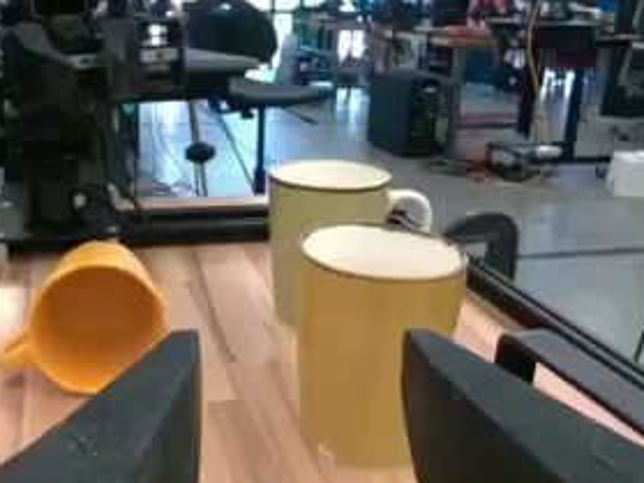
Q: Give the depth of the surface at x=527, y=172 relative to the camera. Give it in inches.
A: About 199.2 inches.
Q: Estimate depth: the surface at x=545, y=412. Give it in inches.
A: About 3.2 inches.
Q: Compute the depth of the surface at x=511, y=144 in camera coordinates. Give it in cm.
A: About 532.6 centimetres.
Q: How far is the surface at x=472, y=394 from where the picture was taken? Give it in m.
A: About 0.085 metres.
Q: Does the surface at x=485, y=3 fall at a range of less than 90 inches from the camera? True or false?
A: False.
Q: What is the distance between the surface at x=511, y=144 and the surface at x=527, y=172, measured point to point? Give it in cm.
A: About 34.4 centimetres.
